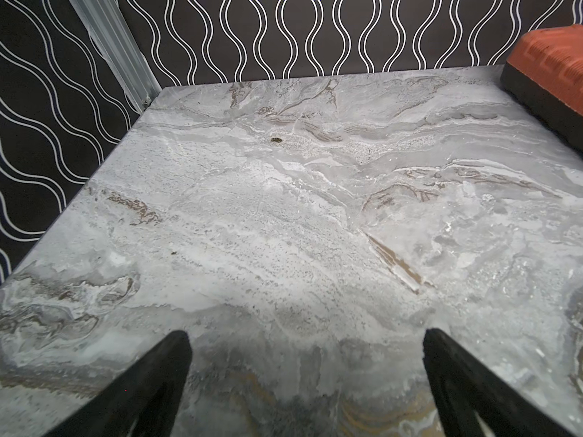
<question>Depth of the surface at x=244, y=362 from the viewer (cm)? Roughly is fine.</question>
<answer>15 cm</answer>
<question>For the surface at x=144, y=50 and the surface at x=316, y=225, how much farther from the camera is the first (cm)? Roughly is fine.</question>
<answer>19 cm</answer>
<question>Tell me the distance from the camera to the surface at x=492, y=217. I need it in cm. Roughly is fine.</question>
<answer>18 cm</answer>
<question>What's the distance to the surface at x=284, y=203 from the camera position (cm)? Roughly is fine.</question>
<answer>21 cm</answer>
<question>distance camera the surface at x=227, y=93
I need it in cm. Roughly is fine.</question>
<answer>35 cm</answer>
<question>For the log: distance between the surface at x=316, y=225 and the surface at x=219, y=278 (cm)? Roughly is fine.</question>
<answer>8 cm</answer>
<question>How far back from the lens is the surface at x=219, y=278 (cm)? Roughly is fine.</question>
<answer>18 cm</answer>
